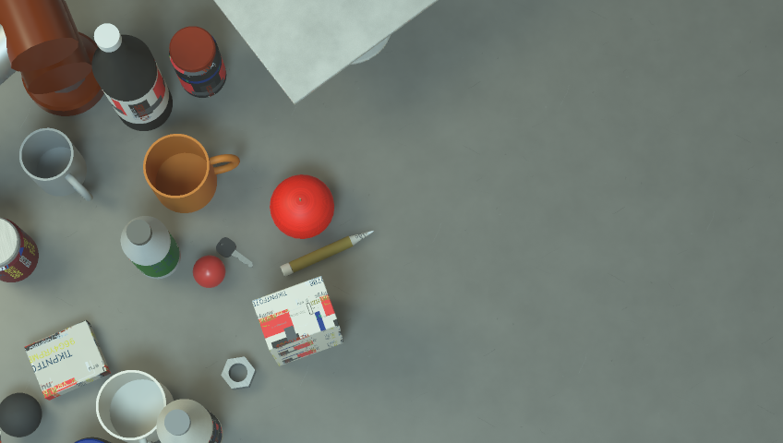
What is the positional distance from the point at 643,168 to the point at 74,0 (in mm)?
803

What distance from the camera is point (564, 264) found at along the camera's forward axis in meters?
2.222

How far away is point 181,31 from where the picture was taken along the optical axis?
7.054ft

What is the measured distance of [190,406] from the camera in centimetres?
202.4

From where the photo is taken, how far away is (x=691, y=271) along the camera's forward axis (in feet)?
7.281

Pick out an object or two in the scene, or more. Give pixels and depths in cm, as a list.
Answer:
- key (231, 250): 222.3 cm
- jar (198, 62): 214.2 cm

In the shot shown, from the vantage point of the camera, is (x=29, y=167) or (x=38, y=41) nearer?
(x=38, y=41)

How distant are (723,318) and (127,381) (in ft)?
2.560

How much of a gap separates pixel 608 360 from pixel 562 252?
154 mm

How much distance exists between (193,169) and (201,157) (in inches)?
0.77

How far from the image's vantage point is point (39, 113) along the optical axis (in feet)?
7.431

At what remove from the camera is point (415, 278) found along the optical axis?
2.219 m

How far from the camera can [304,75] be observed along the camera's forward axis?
6.936ft

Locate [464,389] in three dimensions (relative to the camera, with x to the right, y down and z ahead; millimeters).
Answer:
(95, 218, 2190)

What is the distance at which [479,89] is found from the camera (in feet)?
7.446

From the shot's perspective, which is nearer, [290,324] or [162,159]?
[290,324]

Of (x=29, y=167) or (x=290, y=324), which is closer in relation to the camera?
(x=290, y=324)

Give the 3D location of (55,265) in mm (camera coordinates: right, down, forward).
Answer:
(-443, 58, 2224)
